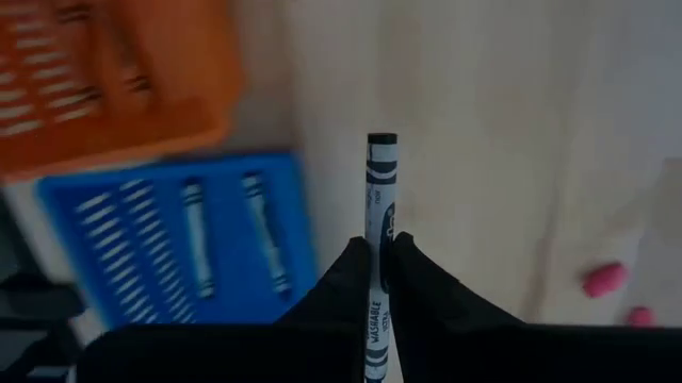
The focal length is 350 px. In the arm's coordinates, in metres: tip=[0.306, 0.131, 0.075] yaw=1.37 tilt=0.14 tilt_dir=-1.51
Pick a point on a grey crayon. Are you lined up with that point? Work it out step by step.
Grey crayon: at (379, 202)
Where the gripper would land: (383, 168)
Error right in the picture ≈ 0.000 m
Error up in the picture ≈ 0.019 m (measured parallel to the ground, though from here the point appears below the landing spot)
Picture right, in the arm's axes = (cos(yaw), sin(yaw)) = (cos(1.37), sin(1.37)) = (0.199, 0.980)
Picture up, in the arm's axes = (-sin(yaw), cos(yaw)) = (-0.980, 0.199)
Move = error right · picture right + error up · picture up = 0.000 · (0.199, 0.980) + 0.019 · (-0.980, 0.199) = (-0.019, 0.004) m
Target = tip + move = (0.306, 0.131) + (-0.019, 0.004) = (0.287, 0.135) m
Distance to move = √((-0.019)² + 0.004²) = 0.019 m
Lined up (within 0.02 m)? 0.019 < 0.02, so yes
